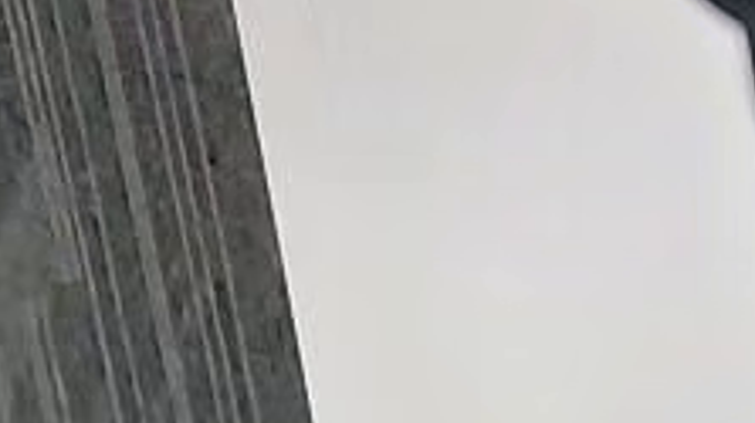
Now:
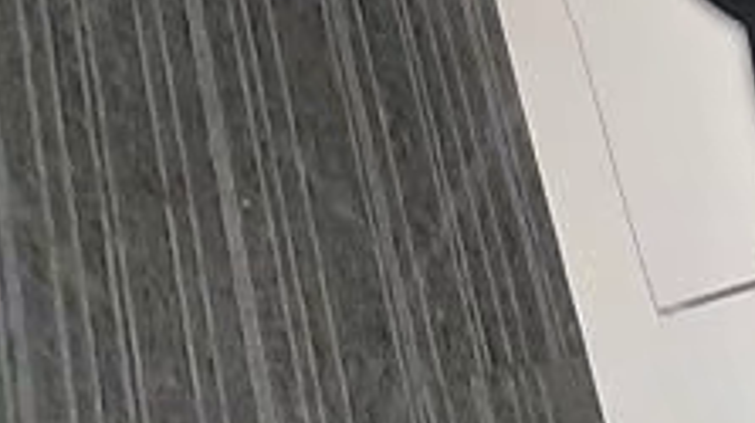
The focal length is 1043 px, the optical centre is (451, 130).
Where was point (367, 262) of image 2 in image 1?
out of view
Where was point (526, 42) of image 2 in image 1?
out of view
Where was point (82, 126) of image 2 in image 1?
out of view
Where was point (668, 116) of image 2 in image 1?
out of view
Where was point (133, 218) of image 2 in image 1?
out of view
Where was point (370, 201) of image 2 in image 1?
out of view
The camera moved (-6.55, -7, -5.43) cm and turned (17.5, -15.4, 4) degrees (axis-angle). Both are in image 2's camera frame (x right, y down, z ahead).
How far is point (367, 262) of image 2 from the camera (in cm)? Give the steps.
Same point in image 1: out of view, so can't triangulate
Estimated depth: about 75.6 cm
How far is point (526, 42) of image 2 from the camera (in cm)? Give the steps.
Same point in image 1: out of view, so can't triangulate
Estimated depth: about 87.1 cm
